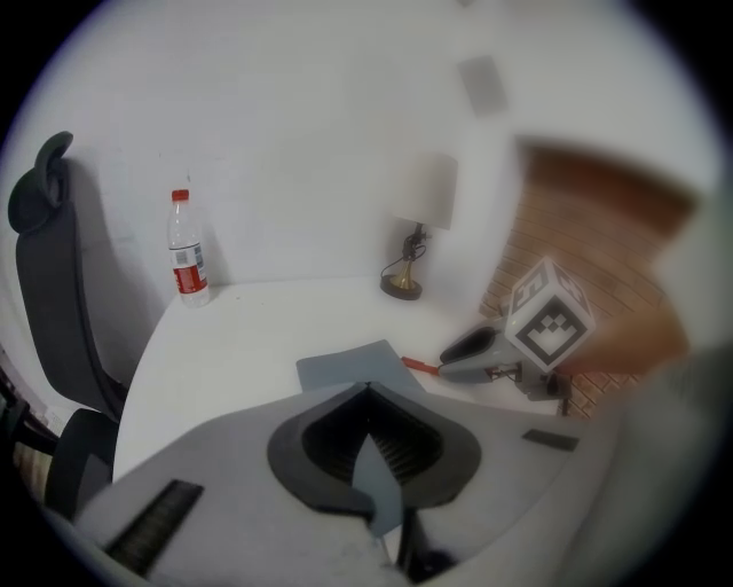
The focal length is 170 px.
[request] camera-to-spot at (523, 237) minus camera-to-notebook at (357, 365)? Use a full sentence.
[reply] The spot at (523, 237) is farther from the camera than the notebook at (357, 365) by 33.3 centimeters.
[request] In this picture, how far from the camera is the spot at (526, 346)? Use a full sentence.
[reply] The estimated depth of the spot at (526, 346) from the camera is 12.4 centimeters.
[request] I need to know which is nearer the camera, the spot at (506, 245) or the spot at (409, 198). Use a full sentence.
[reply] In the comparison between the spot at (506, 245) and the spot at (409, 198), the closer to the camera is the spot at (409, 198).
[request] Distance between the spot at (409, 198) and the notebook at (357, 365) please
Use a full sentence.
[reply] Between the spot at (409, 198) and the notebook at (357, 365), the distance is 38.2 centimeters.
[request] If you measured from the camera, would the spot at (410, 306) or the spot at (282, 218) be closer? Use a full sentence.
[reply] Of the spot at (410, 306) and the spot at (282, 218), the camera is closer to the spot at (282, 218).
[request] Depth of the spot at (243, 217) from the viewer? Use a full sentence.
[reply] The spot at (243, 217) has a depth from the camera of 33.4 centimeters.
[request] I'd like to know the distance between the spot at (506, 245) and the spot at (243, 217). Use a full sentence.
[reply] The spot at (243, 217) lies at a distance from the spot at (506, 245) of about 97.5 centimeters.
